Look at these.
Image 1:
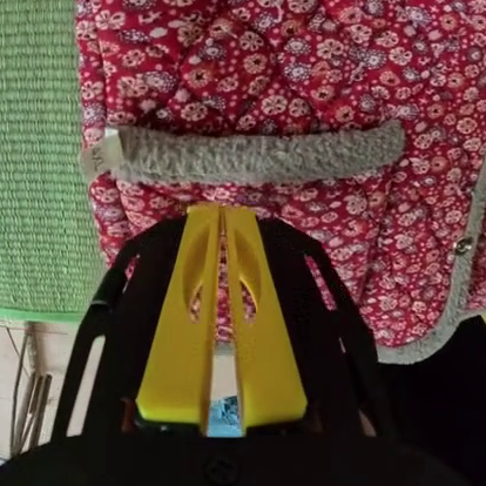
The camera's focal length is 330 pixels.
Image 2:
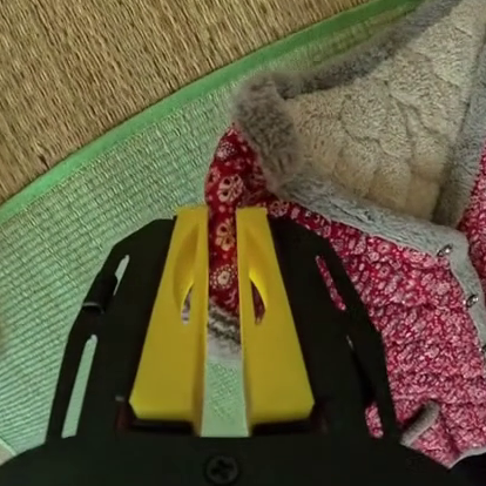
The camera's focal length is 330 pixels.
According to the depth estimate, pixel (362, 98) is 7.5 in from the camera.
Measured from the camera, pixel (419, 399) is 10.8 in away.
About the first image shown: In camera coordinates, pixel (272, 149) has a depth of 5.6 in.
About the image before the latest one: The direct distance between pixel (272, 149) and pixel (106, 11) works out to 3.5 in.
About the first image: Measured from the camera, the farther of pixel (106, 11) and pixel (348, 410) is pixel (106, 11).
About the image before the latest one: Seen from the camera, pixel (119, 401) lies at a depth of 2.5 in.
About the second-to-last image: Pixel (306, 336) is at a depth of 3.1 in.
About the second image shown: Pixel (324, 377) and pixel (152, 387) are 1.5 in apart.
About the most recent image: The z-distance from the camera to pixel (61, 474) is 1.8 in.
